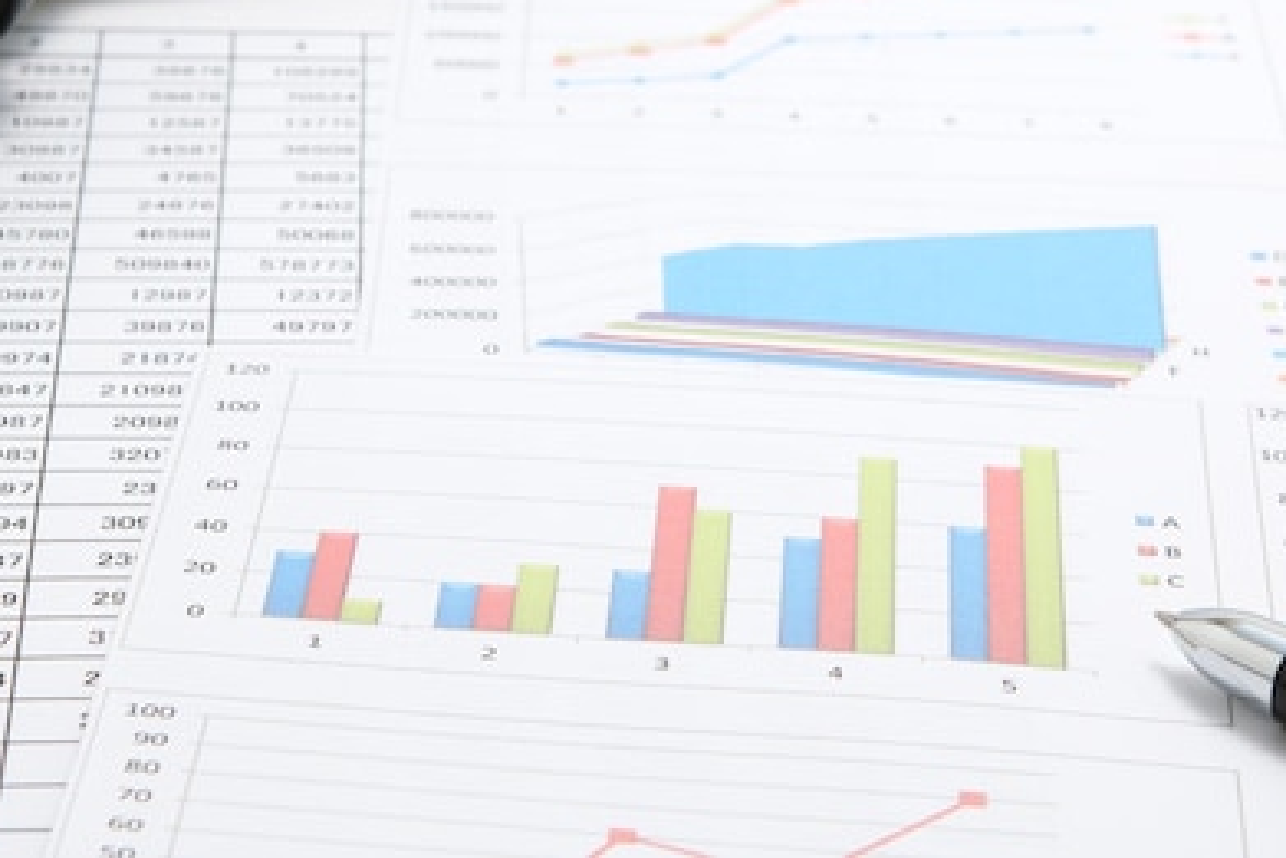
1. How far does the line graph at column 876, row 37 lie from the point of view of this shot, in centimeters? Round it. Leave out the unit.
54
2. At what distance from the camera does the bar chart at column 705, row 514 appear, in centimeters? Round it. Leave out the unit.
48
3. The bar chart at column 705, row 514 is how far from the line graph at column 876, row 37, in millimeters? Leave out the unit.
90
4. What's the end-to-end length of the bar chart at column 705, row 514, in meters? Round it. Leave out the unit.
0.11
